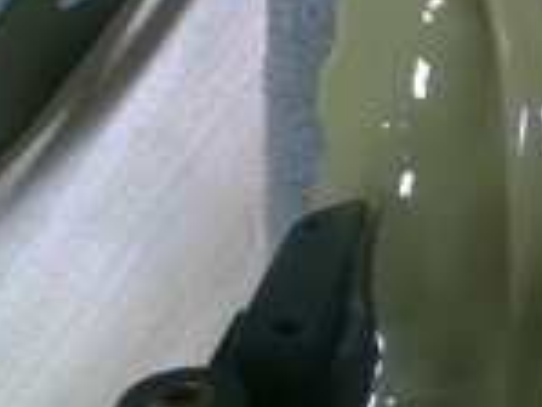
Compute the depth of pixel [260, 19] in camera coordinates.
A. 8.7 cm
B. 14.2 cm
B

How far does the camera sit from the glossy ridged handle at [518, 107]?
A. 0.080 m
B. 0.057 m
A

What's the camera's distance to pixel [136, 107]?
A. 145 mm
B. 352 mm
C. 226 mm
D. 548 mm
A

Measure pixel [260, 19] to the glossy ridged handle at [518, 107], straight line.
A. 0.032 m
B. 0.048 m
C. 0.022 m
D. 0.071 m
D

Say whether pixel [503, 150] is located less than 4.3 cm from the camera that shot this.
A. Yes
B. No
B

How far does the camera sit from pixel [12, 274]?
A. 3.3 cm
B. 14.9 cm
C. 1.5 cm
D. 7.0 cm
B

